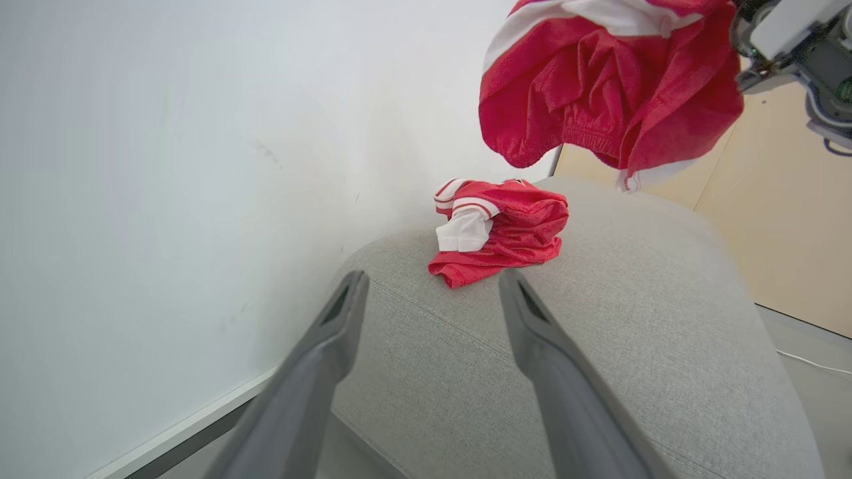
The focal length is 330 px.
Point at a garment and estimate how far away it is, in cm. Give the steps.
Position in the image: (507, 217)
Opposite edges: (436, 233), (555, 234)
Size in pixels = √((555 − 436)² + (234 − 233)²) = 119 px
True size ≈ 15.1 cm
Depth = focal length × true size / size in pixels = 330 × 15.1 / 119 = 41.9 cm
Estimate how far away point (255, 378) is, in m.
0.539
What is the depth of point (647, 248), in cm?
50.7
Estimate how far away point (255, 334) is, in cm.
50.9
